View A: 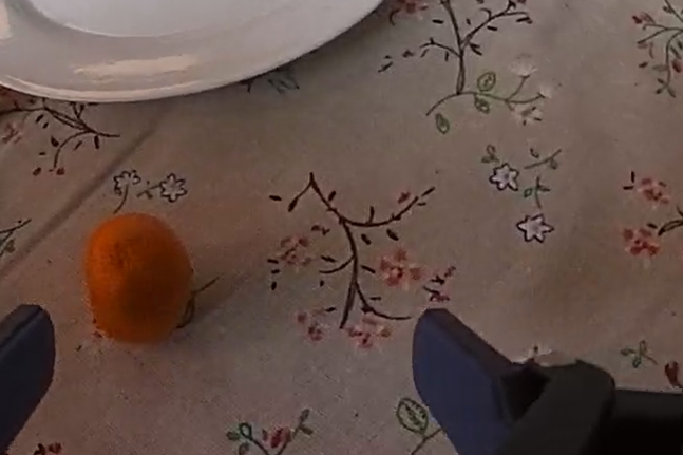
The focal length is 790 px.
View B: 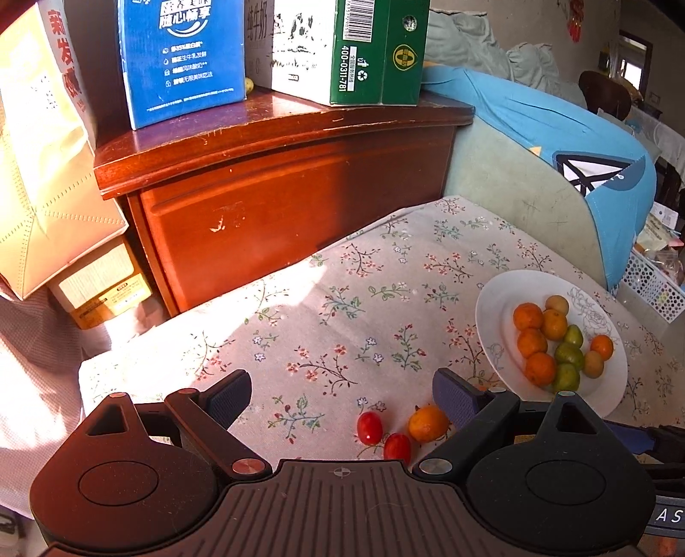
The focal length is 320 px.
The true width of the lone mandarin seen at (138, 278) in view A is 28 millimetres.
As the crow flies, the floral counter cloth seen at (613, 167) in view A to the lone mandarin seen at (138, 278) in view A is 141 millimetres.
